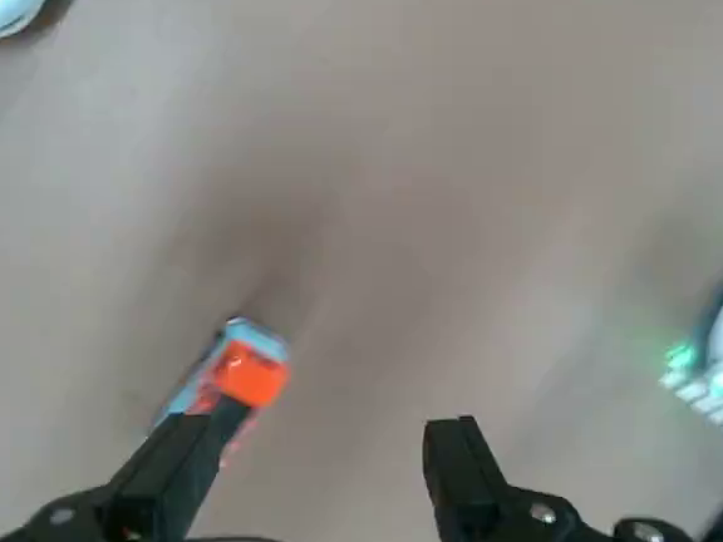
Relative to the camera, pixel 458,250 sits at a depth of 403 mm.
Comparing pixel 26,202 with pixel 506,384, the nearer to the camera is pixel 26,202.
The range offset of pixel 649,153 beyond pixel 265,195 is 98 mm.
Pixel 18,338 sits 316 mm from the camera.
